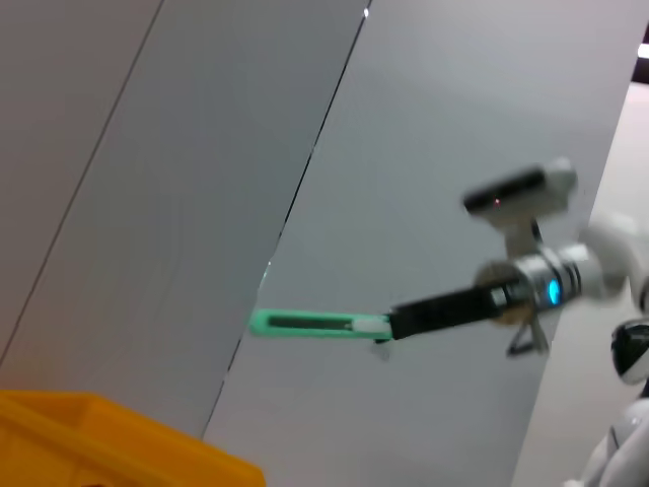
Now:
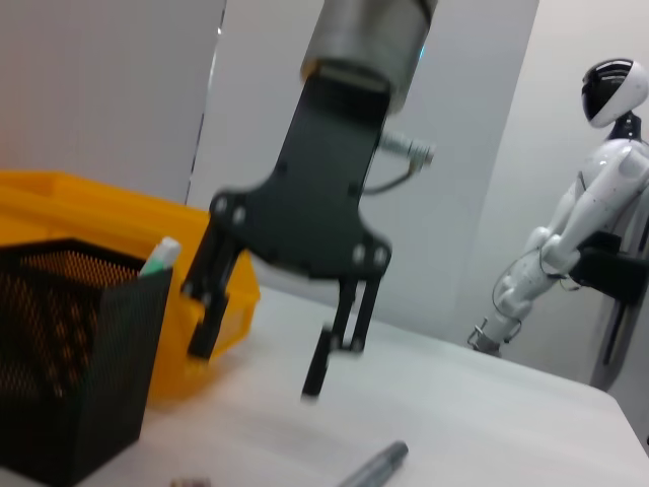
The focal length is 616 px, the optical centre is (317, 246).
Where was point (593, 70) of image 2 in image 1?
[622, 327]
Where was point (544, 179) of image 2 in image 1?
[574, 428]
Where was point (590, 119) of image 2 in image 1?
[621, 374]
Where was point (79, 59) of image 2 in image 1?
[138, 287]
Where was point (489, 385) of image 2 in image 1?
out of view
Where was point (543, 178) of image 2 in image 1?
[572, 427]
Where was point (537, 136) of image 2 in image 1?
[566, 383]
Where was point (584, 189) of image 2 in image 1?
[617, 446]
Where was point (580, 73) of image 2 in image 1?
[608, 326]
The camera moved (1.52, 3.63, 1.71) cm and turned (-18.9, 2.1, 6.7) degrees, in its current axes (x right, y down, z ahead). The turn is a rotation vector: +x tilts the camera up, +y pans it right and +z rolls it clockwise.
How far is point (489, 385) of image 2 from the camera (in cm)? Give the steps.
Match in image 1: out of view, so can't triangulate
Depth ~ 64.3 cm
